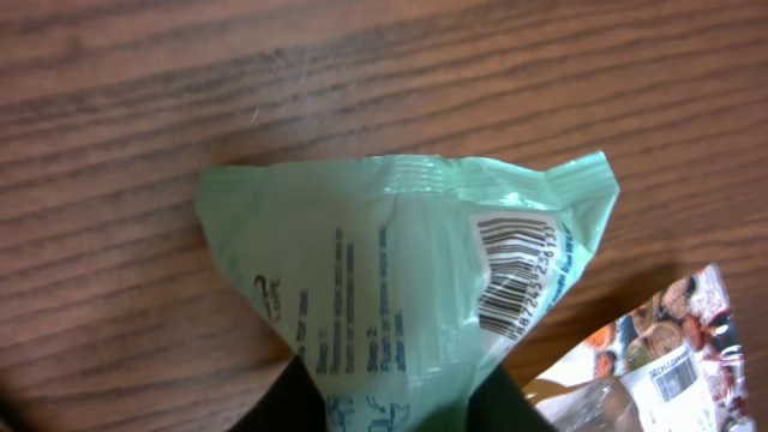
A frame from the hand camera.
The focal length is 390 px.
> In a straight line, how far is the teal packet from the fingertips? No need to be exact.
3 cm
